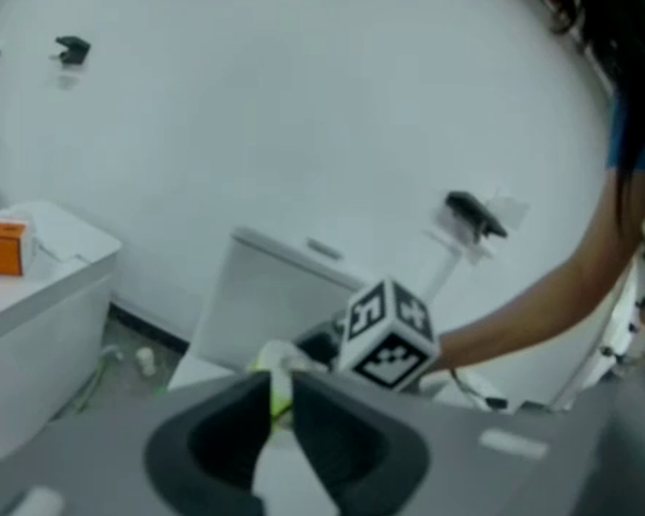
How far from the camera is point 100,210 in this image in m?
0.573

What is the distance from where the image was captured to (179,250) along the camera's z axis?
67.2 cm

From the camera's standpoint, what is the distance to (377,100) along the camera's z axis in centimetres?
64.8

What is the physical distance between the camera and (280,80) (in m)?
0.582

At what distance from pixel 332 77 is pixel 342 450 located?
851 mm

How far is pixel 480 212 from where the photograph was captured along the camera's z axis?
720mm

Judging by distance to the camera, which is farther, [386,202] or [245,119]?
[386,202]

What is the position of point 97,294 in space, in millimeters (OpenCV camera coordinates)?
(-583, 97, 388)

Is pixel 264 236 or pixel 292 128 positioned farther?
pixel 292 128

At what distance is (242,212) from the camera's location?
0.677 meters

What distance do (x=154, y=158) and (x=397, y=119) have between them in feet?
2.759

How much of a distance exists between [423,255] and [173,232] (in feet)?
3.057

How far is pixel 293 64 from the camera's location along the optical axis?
574 millimetres

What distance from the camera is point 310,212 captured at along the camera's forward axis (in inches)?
28.12

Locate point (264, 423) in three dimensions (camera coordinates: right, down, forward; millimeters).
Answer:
(-26, 82, 89)

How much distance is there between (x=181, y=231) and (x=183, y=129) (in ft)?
1.149

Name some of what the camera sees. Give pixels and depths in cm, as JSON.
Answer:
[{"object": "dark holder", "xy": [476, 216], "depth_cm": 76.8}]
